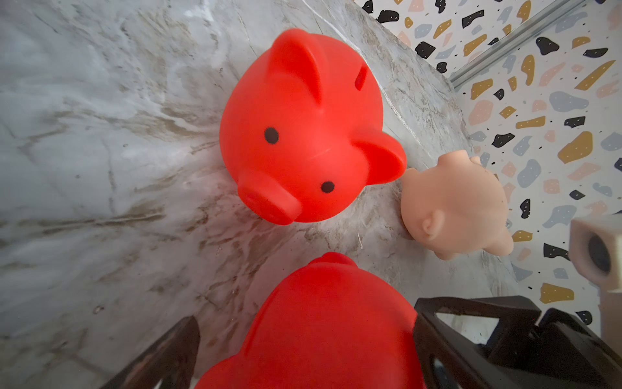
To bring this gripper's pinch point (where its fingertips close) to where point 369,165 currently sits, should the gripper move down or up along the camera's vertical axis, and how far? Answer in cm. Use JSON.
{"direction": "up", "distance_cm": 6.8}

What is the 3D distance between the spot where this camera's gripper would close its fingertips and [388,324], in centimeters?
3.5

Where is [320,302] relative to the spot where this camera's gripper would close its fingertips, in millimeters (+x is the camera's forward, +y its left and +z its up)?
(2, -6, 9)

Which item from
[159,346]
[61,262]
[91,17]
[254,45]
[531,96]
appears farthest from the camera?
[531,96]

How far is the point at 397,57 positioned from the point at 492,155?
1.203 feet

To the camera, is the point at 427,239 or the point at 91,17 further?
the point at 427,239

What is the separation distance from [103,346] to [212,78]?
0.183 meters

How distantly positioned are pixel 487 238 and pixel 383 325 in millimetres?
207

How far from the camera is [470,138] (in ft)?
2.006

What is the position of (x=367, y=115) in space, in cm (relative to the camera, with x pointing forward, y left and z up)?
(11.6, -3.2, 4.3)

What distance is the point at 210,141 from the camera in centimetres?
16.9

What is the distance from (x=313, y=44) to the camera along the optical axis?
0.285 ft

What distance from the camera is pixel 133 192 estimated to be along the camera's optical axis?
0.133 meters

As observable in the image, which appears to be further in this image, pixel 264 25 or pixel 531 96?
pixel 531 96

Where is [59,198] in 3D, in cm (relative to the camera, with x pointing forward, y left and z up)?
(11.4, 12.9, 0.2)

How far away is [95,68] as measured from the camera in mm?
139

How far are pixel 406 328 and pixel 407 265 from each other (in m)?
0.193

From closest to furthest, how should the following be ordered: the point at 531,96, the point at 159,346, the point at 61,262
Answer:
the point at 159,346
the point at 61,262
the point at 531,96

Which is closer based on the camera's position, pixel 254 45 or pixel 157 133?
pixel 157 133

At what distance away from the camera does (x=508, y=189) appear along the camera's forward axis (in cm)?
54.4

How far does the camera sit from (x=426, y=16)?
468 mm

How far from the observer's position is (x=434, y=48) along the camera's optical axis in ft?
1.778

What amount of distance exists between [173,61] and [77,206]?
0.118 m

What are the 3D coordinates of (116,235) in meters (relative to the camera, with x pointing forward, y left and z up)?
(0.123, 0.107, -0.017)

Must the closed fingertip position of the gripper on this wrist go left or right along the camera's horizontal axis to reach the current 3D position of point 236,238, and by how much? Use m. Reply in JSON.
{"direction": "left", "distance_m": 0.052}

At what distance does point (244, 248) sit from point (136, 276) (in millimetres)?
63

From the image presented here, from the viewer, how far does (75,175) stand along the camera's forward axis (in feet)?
0.394
